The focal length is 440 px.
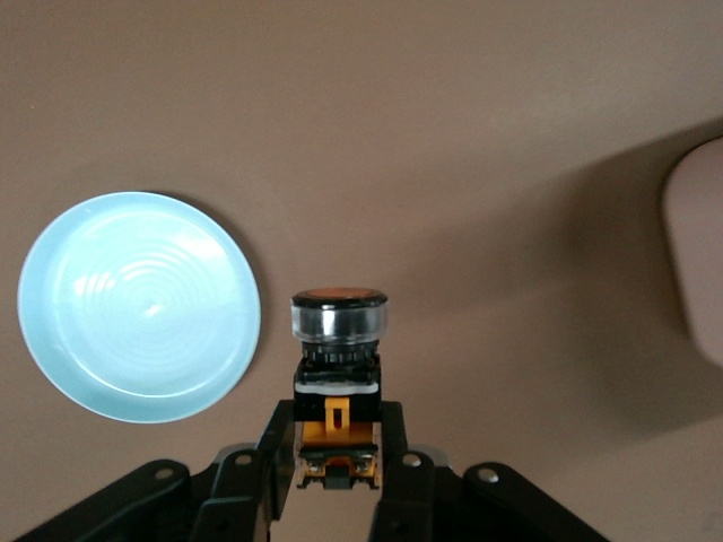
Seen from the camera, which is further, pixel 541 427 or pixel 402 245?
pixel 541 427

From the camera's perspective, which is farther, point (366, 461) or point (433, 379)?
point (433, 379)

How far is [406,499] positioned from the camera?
0.097 m

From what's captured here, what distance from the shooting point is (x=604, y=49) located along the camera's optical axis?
347 millimetres

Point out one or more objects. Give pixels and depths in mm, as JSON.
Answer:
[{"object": "orange switch", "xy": [339, 338], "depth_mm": 140}, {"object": "box", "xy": [696, 261], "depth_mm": 337}, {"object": "blue plate", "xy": [138, 306], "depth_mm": 352}]

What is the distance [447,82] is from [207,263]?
0.784 ft

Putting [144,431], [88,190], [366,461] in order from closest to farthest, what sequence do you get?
[366,461], [88,190], [144,431]

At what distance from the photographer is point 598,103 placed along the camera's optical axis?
35.3 cm

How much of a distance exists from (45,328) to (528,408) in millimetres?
409

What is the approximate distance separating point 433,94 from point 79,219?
0.954 feet

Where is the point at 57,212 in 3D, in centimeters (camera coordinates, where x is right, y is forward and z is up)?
(-24.4, 34.4, 5.0)

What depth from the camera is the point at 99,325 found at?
352 millimetres

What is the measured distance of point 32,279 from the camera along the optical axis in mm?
334

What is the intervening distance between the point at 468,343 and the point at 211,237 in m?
0.230

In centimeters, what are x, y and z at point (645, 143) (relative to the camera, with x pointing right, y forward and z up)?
(23.3, 36.0, 10.9)

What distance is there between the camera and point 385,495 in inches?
3.81

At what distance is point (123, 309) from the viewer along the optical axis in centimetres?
35.2

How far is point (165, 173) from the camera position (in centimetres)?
34.4
